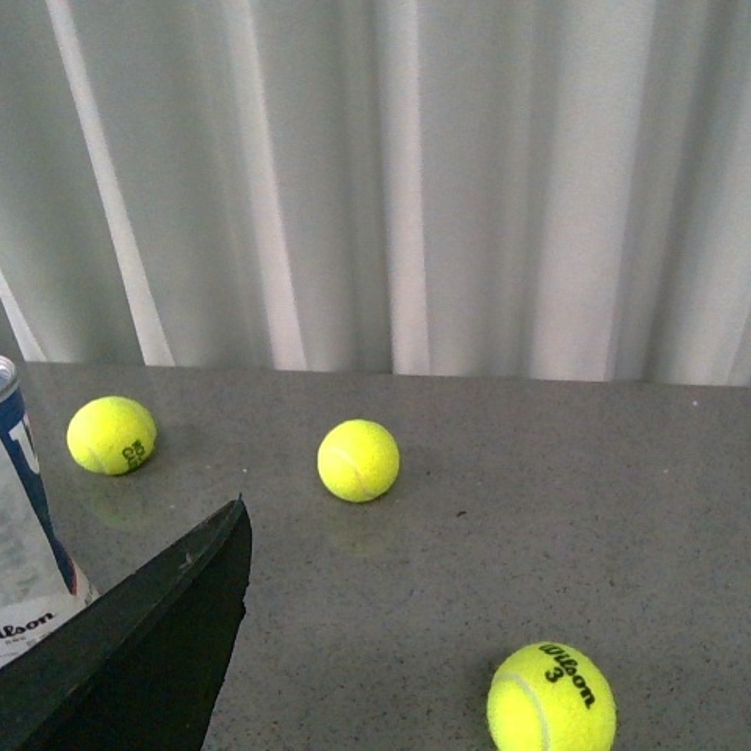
Determine if the end effector, advanced 7 cm along its pointing direction, would still be short of the tennis ball. Answer: yes
If I want the jaws centered on the tennis ball vertically in the wrist view, how far up or down do I go? Report lengths in centimetres. Answer: down: 22.5 cm
Is the tennis ball rightward of where the gripper currently is? Answer: yes
